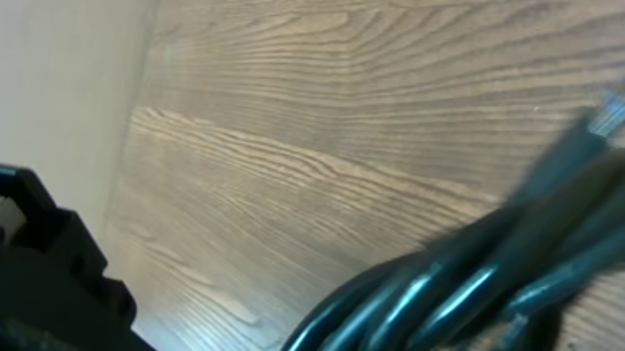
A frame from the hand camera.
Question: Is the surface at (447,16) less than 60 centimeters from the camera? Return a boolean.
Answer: True

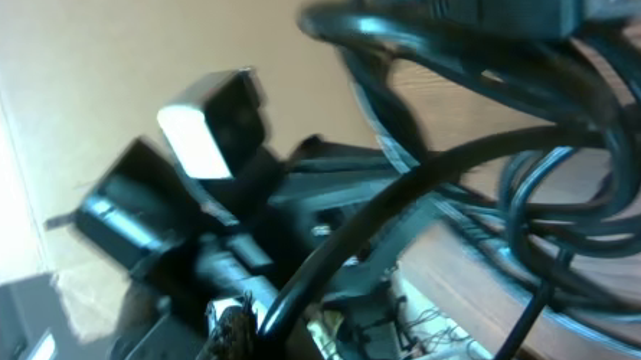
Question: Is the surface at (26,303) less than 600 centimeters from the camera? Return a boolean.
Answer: True

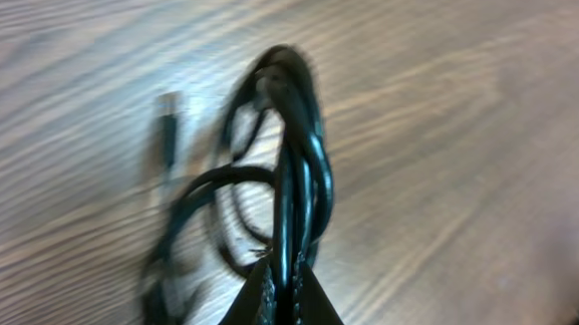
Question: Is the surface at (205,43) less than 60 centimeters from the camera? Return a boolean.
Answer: True

